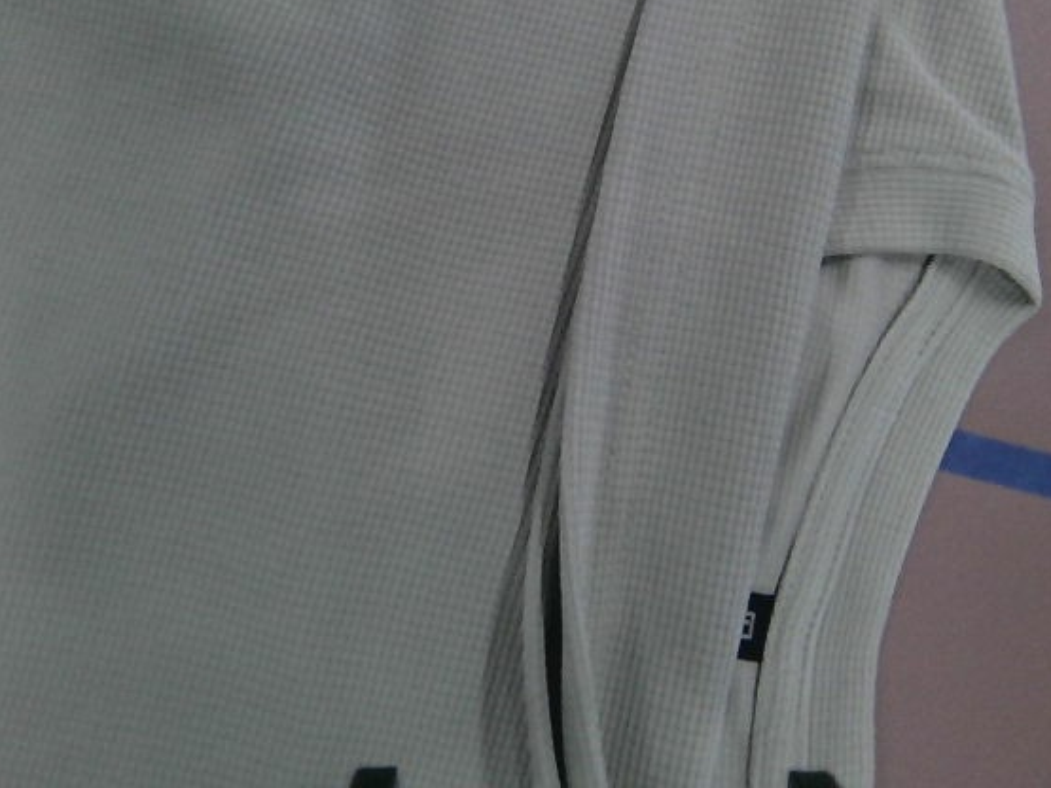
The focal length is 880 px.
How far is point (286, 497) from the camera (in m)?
0.175
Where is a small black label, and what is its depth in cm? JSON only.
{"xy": [754, 627], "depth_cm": 18.5}
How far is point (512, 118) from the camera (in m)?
0.186
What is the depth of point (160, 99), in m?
0.177
